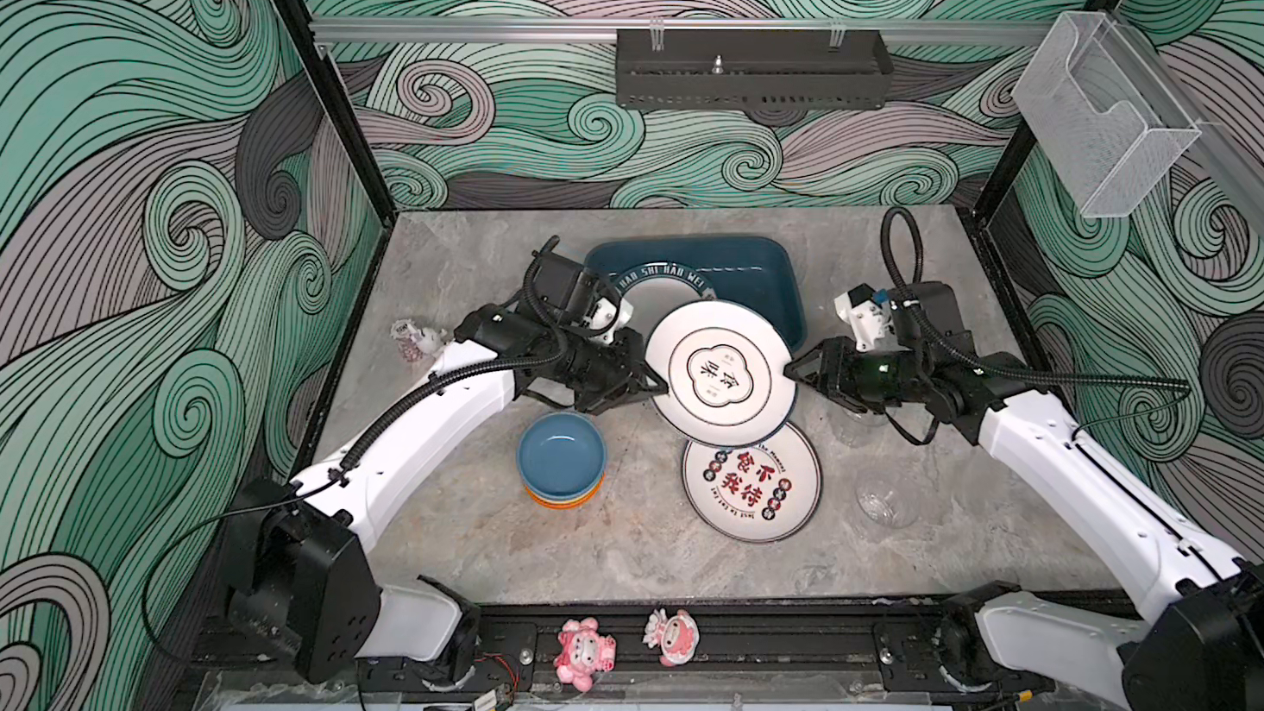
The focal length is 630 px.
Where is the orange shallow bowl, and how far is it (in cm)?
(559, 505), 81.5 cm
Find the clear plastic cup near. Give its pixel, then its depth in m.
(883, 501), 0.873 m
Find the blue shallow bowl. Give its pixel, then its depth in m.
(561, 457), 0.832 m
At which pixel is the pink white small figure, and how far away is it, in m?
(676, 637), 0.734 m
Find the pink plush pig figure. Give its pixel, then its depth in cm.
(583, 653), 72.0 cm
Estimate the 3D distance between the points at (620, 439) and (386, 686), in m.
0.40
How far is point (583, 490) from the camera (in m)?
0.80
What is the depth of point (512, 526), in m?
0.85
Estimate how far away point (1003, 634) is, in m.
0.61
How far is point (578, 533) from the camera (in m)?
0.85
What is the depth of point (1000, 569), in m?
0.82
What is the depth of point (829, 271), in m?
1.15
